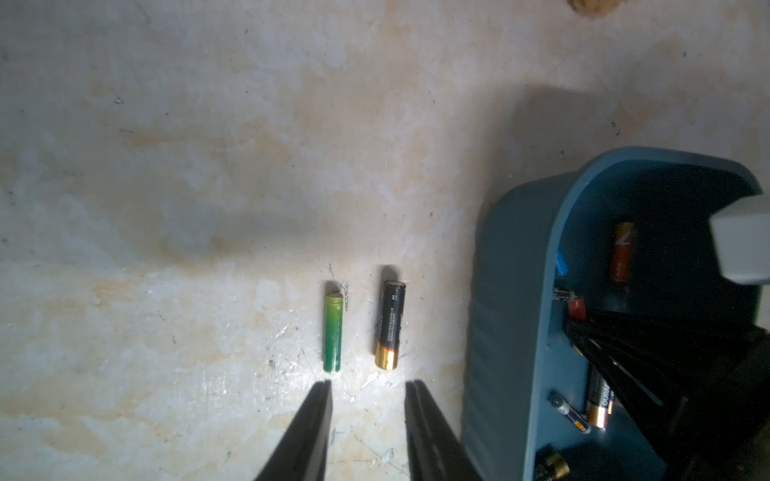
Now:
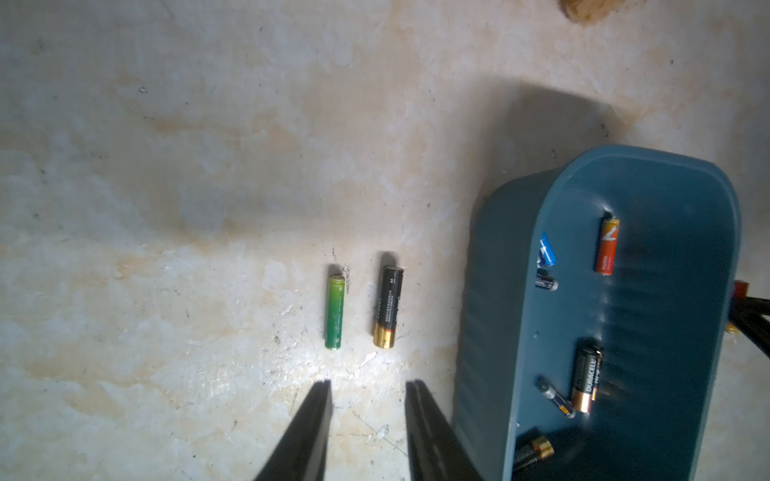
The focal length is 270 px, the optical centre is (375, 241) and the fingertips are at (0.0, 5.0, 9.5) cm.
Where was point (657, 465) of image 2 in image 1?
out of view
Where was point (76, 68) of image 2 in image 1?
[44, 79]
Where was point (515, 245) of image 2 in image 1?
[528, 254]
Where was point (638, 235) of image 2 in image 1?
[655, 239]
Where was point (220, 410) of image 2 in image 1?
[212, 441]
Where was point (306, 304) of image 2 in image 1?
[302, 324]
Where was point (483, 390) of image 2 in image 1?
[494, 412]
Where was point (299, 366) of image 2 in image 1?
[296, 390]
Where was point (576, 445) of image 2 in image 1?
[592, 462]
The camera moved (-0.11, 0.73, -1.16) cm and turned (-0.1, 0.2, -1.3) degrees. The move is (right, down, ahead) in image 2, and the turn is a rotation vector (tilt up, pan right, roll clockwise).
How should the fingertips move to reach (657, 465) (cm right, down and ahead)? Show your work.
Same point in image 1: out of view, so can't triangulate
Depth ≈ 19.6 cm
Right of the camera ≈ 20.6 cm
Down from the camera ≈ 15.3 cm
From the fingertips = (right, down, depth) - fingertips = (20.6, 15.3, 19.6) - (0.0, 5.0, 9.5) = (20.6, 10.3, 10.1) cm
Is that point where the fingertips would close? no
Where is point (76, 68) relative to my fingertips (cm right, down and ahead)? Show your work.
Same point in image 1: (44, 79)
Lens distortion: small
Corrected for the turn = (44, 79) rotated by (0.1, -0.2, 1.3) degrees = (45, 70)
Parallax in x = 45 - 76 = -31 px
Pixels from centre = 45 - 375 = -330 px
Depth = (focal length × move right - pixels from centre × move ahead) / parallax = (270 × (-0.11) - (-330) × (-1.16)) / (-31) = (-29.7 - 382.8) / (-31) = -412.5 / (-31) = 13.3 cm
Right of the camera ≈ -14.8 cm
Down from the camera ≈ -8.1 cm
From the fingertips = (right, down, depth) - fingertips = (-14.8, -8.1, 13.3) - (0.0, 5.0, 9.5) = (-14.8, -13.1, 3.8) cm
Is that point where the fingertips would close? no
